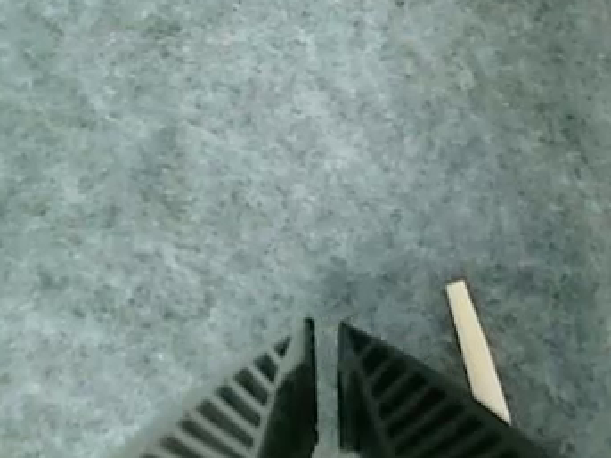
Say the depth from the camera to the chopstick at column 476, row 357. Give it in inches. 7 inches.
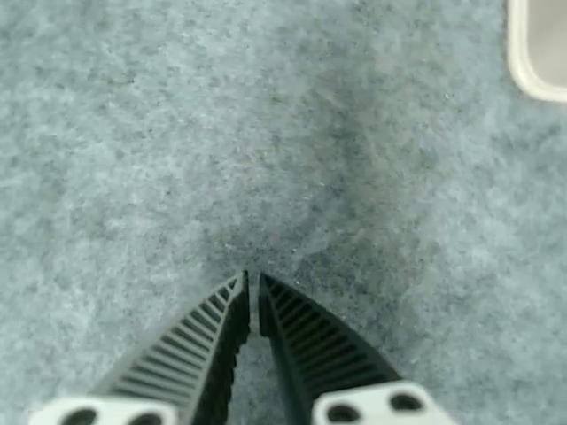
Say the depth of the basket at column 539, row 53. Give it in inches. 7 inches.
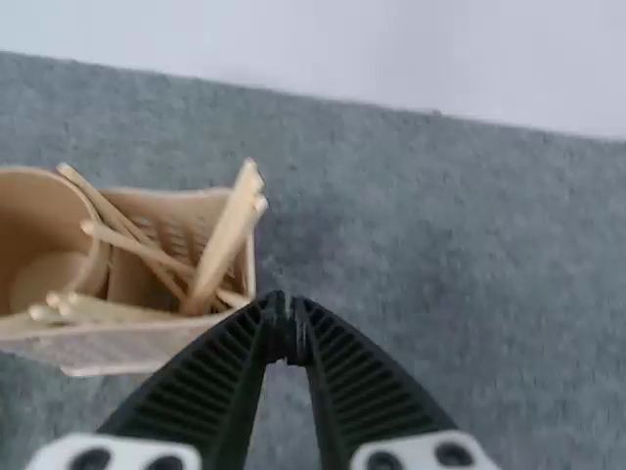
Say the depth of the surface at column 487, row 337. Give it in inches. 15 inches.
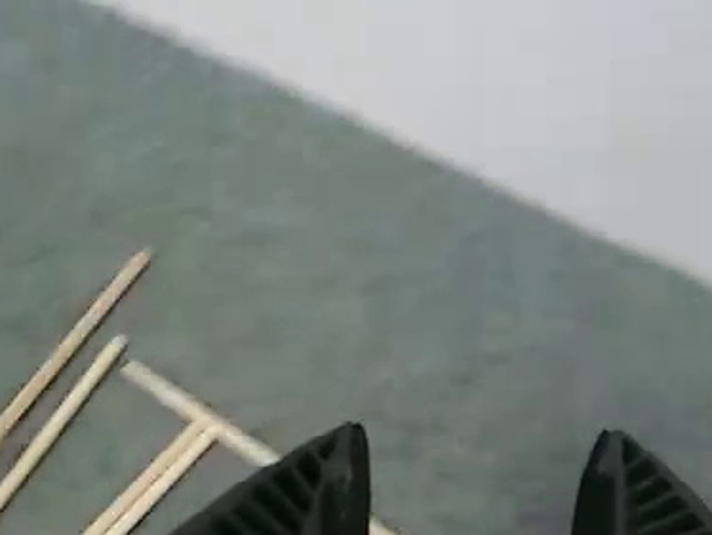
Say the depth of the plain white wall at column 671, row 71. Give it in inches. 15 inches.
